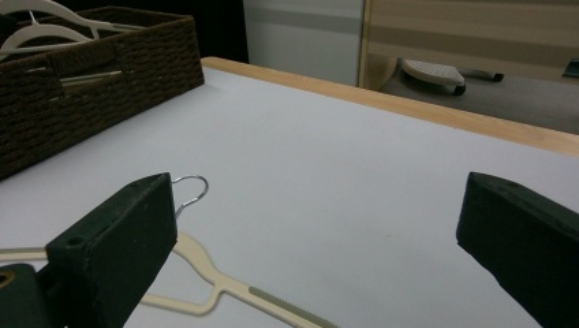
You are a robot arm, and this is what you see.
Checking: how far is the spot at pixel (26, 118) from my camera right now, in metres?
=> Around 0.360 m.
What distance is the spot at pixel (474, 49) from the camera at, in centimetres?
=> 121.6 cm, roughly.
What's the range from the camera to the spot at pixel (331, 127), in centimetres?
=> Maybe 42.0 cm.
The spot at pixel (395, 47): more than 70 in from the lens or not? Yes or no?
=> No
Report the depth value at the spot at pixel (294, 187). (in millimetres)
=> Around 328 mm.
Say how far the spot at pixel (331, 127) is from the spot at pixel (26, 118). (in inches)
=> Around 15.2 in, point to point.
